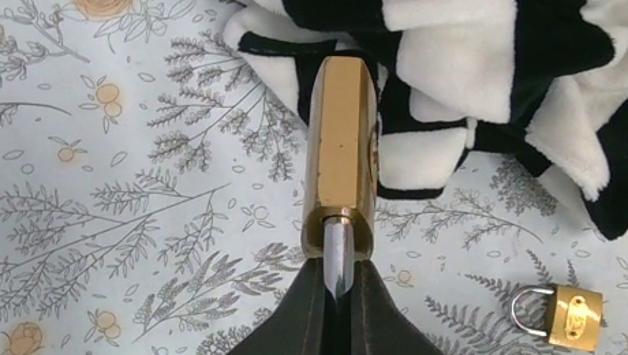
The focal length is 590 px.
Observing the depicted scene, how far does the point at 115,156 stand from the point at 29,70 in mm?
70

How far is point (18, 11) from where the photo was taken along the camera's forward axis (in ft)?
1.161

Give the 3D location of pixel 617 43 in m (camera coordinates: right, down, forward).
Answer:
(0.155, -0.068, 0.290)

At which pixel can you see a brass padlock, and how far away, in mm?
(340, 154), 127 mm

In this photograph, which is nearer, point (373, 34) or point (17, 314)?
point (373, 34)

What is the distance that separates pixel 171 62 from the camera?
357mm

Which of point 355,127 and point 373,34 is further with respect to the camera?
point 373,34

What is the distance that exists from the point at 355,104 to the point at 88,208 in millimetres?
256

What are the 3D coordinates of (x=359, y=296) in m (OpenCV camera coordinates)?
(0.009, 0.023, 0.113)

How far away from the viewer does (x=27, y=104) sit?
34.8 cm

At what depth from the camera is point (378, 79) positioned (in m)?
0.317

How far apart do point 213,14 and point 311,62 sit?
0.255 ft

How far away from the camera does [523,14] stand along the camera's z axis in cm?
27.0

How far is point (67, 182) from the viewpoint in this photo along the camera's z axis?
0.345 m

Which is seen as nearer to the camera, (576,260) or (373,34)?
(373,34)

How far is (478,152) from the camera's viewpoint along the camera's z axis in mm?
366

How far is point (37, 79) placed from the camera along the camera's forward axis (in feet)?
1.150

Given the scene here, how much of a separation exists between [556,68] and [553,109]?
0.043 metres
